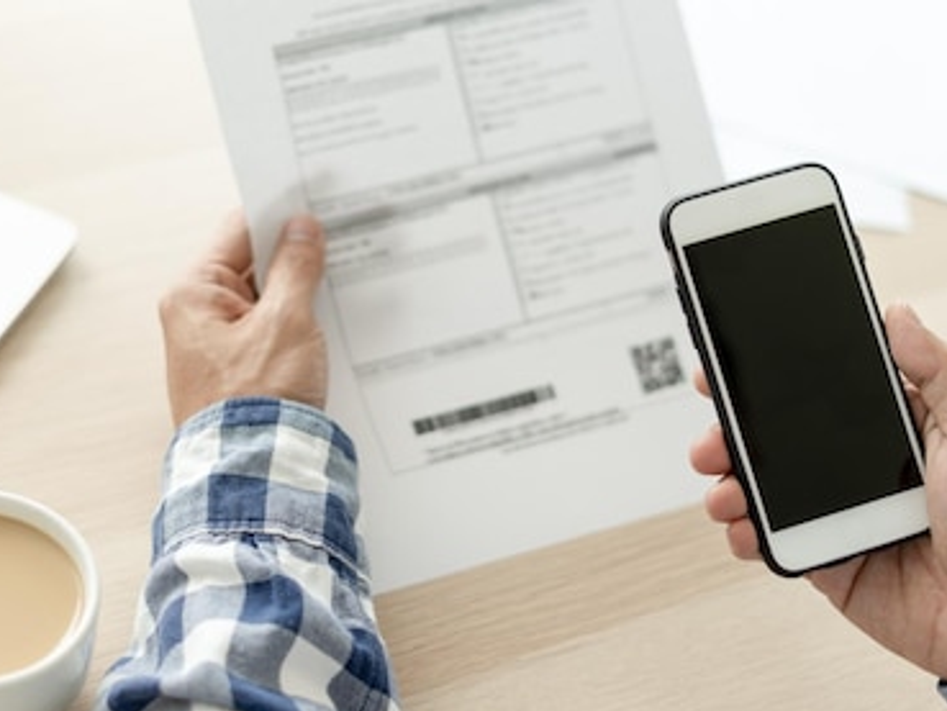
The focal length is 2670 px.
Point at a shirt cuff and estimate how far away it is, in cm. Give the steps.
Location: (263, 478)
Endpoints: (162, 468), (355, 491)
Span in the image = √((355 - 162)² + (491 - 468)²) = 194 px
Actual span ≈ 7.2 cm
Distance from the camera = focal length × actual span / span in the image = 2670 × 7.2 / 194 = 99.1 cm
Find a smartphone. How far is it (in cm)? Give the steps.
Location: (796, 365)
Endpoints: (745, 180), (853, 555)
Span in the image = √((853 - 745)² + (555 - 180)²) = 390 px
Actual span ≈ 14.6 cm
Distance from the camera = focal length × actual span / span in the image = 2670 × 14.6 / 390 = 100.0 cm
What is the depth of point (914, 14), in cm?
121.9
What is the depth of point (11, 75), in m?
1.12
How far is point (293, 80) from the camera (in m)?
1.05
